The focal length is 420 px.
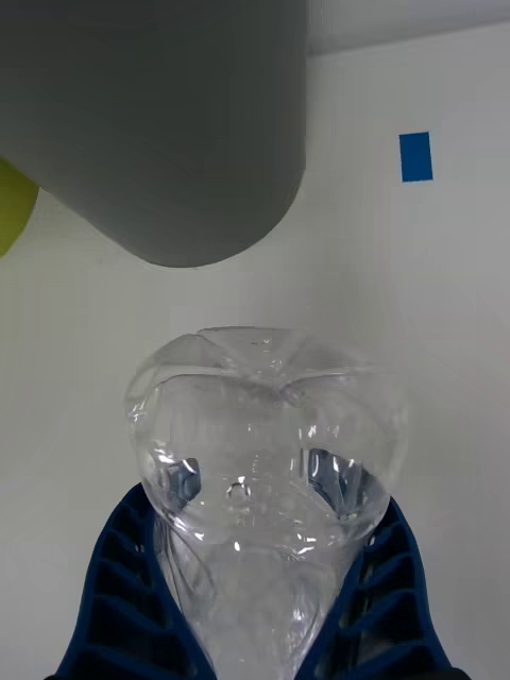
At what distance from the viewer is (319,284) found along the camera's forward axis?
0.261m

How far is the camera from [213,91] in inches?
6.23

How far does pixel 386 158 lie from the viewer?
0.276 meters

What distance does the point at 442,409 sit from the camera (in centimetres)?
22.7

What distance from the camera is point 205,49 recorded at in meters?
0.141

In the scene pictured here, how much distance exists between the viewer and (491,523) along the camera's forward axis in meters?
0.208

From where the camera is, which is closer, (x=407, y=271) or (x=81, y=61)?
(x=81, y=61)

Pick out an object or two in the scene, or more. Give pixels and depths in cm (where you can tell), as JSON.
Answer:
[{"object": "gray bin", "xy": [159, 117], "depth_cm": 15.7}, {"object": "clear bottle", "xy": [265, 426]}]

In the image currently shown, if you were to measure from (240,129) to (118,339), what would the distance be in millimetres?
156

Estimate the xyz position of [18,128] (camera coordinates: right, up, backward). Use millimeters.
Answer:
(-86, 80, -153)

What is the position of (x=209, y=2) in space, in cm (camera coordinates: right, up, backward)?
(-1.3, 10.6, -12.9)

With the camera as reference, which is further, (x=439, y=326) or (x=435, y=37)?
(x=435, y=37)

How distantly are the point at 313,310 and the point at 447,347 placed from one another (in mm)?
79

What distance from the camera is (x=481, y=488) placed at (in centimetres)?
21.3

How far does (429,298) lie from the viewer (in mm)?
246

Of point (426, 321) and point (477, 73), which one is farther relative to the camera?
point (477, 73)

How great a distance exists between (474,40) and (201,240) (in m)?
0.242

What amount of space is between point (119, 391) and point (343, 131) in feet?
0.765
